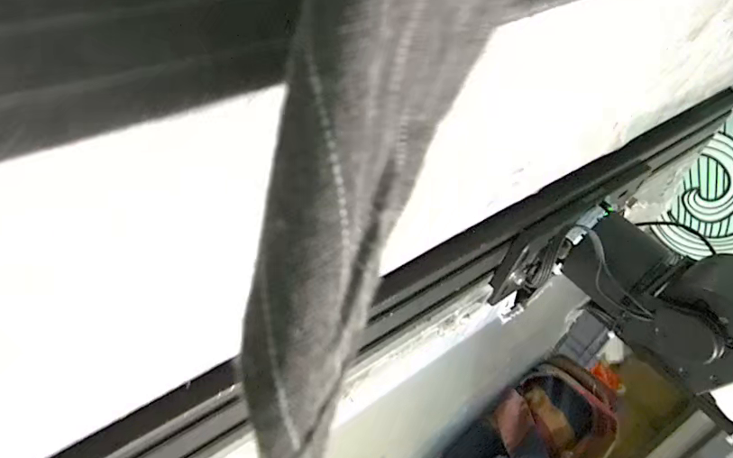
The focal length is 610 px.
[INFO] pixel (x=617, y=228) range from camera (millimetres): 513
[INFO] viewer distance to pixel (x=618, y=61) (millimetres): 376
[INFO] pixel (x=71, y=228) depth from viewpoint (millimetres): 158
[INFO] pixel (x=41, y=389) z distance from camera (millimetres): 192
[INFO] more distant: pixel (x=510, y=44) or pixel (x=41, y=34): pixel (x=510, y=44)
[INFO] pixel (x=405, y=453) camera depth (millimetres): 675
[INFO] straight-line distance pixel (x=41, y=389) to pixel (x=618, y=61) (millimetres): 344
